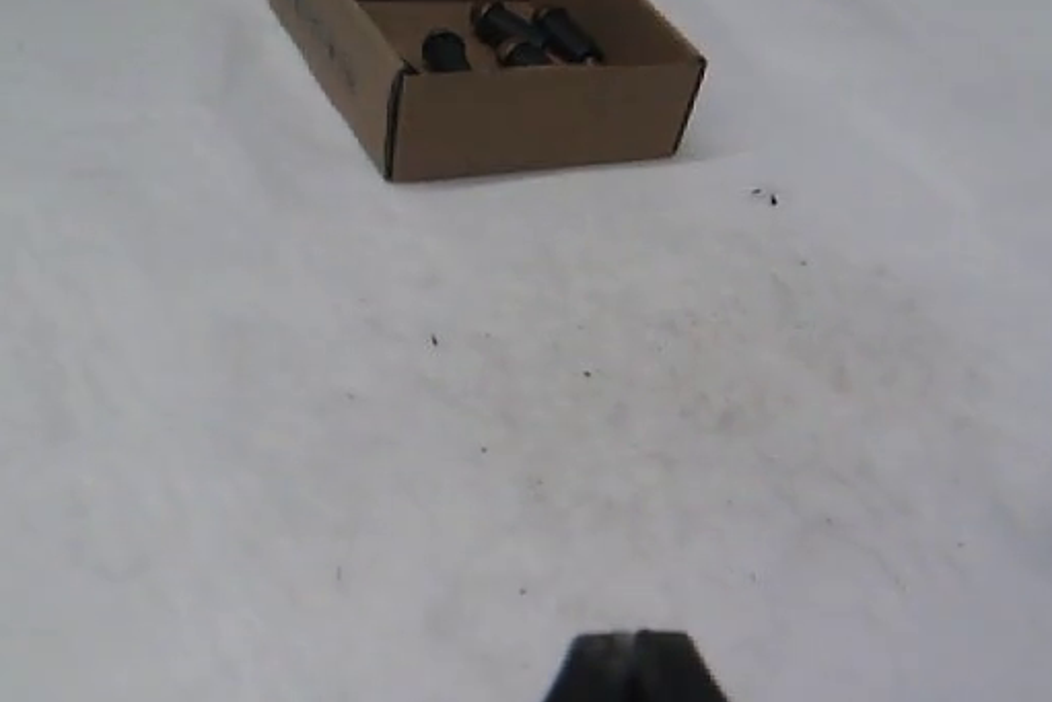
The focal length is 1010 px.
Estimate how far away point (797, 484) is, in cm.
35.2
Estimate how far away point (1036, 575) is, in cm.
35.2
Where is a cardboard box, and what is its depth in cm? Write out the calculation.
Pixel: (491, 120)
Edge pixels: (318, 79), (700, 79)
Size in the image = 700 - 318 = 382 px
Actual size ~ 16.8 cm
Distance from the camera = focal length * actual size / size in the image = 1010 * 16.8 / 382 = 44.4 cm
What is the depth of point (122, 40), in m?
0.43
